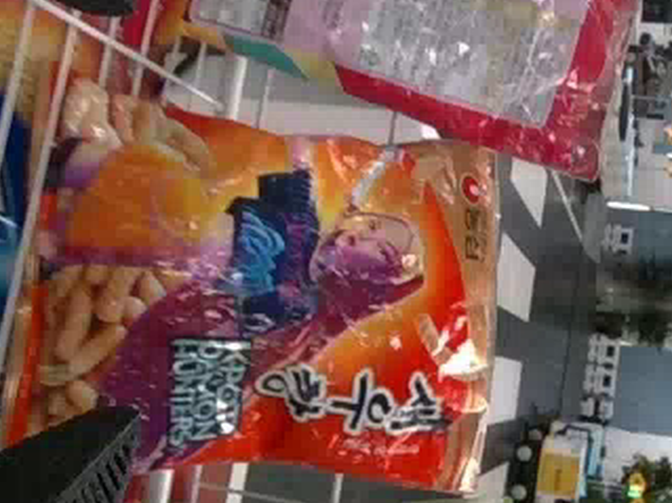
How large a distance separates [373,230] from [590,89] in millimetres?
132

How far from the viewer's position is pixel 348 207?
14.64 inches

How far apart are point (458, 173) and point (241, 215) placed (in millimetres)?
108

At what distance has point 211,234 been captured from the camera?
34.7cm

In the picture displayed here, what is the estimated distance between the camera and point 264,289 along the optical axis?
0.35 m

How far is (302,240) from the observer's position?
0.36m

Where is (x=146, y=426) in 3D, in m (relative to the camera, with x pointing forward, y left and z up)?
(0.350, 0.074, -0.069)

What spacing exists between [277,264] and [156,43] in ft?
0.40

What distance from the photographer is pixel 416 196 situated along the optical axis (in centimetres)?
38.4

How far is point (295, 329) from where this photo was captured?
0.35m

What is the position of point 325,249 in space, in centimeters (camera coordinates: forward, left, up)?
(36.6, 0.4, 0.1)

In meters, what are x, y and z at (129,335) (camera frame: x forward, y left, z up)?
(0.340, 0.079, -0.032)

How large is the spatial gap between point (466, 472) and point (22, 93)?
10.18 inches

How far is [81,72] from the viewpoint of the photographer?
364 mm

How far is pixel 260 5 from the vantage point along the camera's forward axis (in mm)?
380

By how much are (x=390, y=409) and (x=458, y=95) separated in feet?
0.49

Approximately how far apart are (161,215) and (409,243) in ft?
0.36

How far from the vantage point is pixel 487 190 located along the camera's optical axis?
15.95 inches
